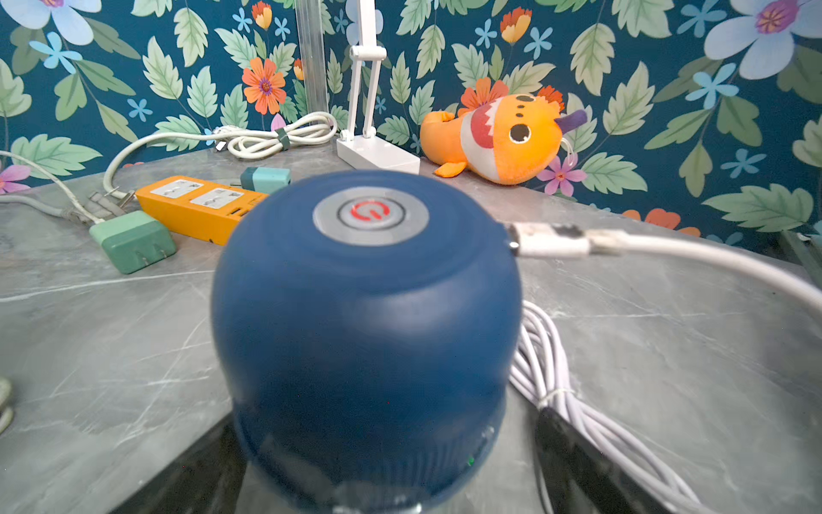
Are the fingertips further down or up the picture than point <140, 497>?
up

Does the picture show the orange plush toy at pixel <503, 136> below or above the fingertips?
above

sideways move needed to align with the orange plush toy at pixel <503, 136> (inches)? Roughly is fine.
right by 5 inches

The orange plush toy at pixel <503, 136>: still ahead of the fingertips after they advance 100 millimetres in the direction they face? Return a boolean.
true

